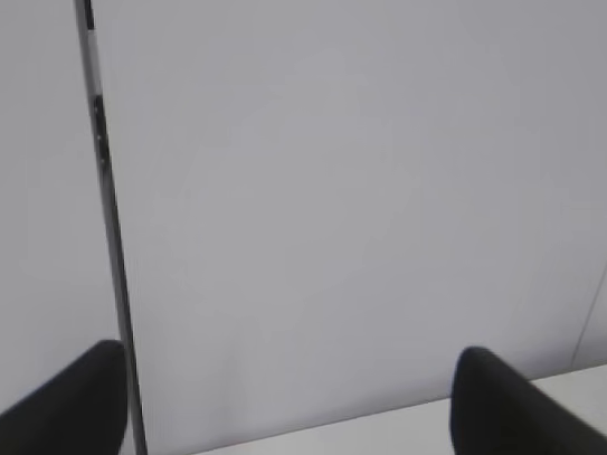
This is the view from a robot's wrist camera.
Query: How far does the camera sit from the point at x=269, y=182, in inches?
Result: 13.4 in from the camera.
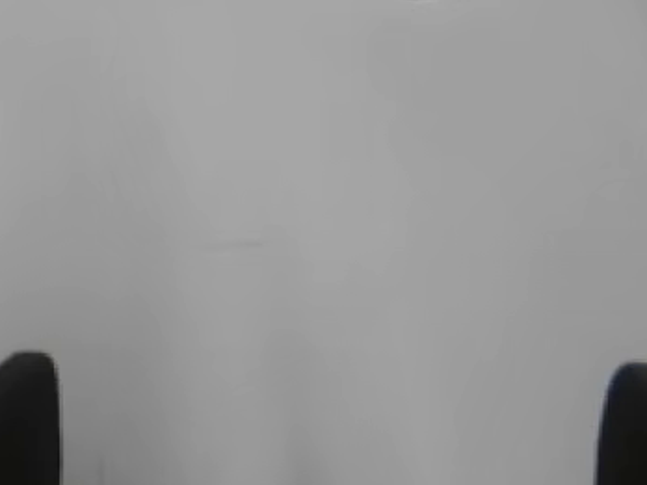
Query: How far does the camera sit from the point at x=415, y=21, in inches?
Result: 18.8 in from the camera.
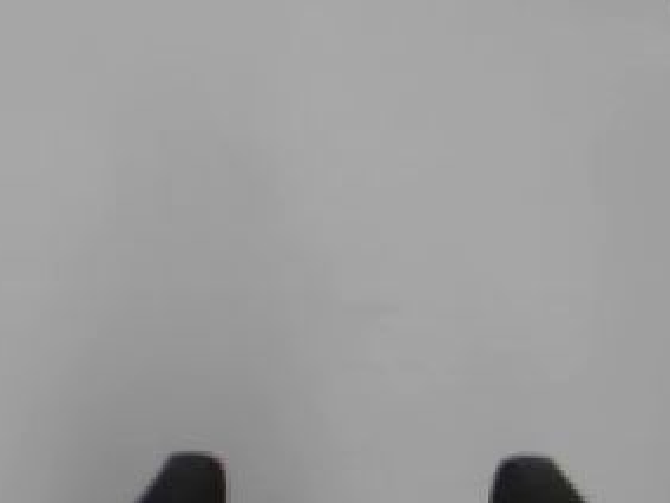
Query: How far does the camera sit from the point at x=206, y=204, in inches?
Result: 16.9 in from the camera.
